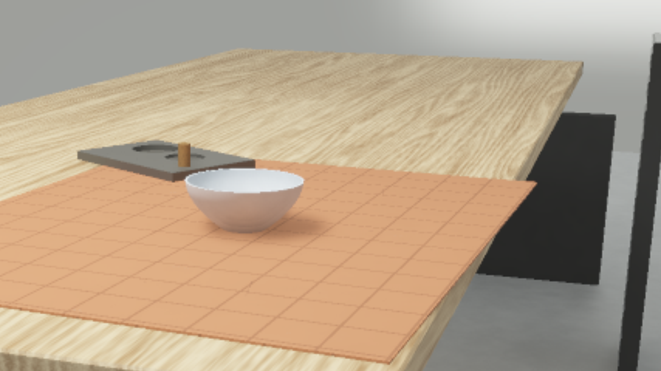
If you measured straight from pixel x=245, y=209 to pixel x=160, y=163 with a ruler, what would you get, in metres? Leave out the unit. 0.30
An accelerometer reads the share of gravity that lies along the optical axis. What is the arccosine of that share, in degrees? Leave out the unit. 78
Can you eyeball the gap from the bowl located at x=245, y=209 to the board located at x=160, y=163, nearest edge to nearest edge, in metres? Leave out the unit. 0.15
